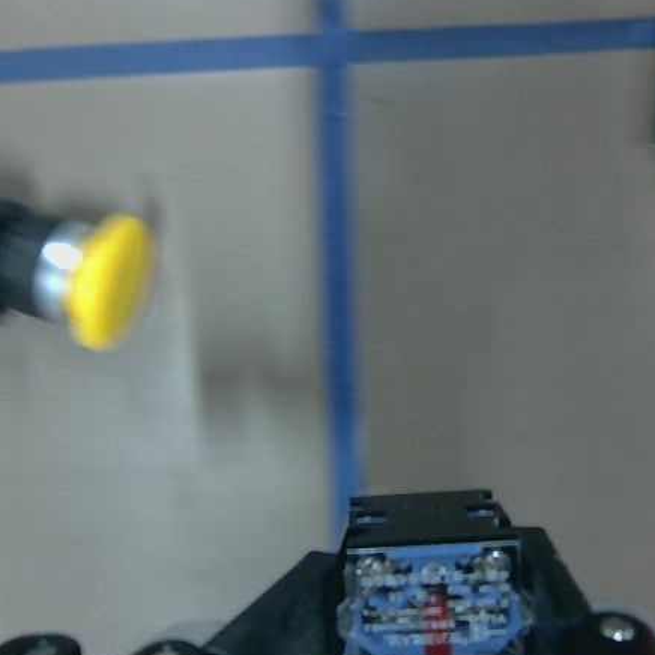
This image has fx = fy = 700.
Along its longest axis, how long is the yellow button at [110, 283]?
about 37 mm
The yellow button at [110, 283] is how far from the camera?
about 189 mm
